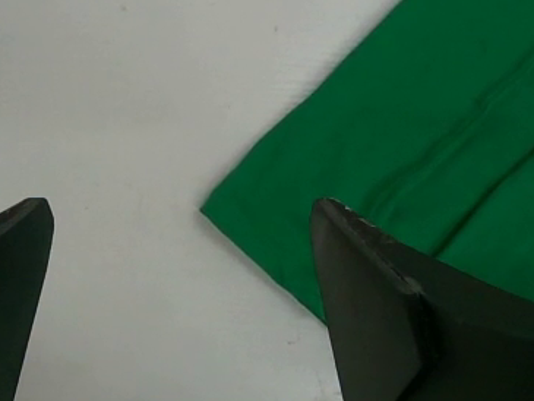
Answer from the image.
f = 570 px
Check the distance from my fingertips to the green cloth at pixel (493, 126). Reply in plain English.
The straight-line distance between the gripper tips and the green cloth at pixel (493, 126) is 30.1 centimetres.

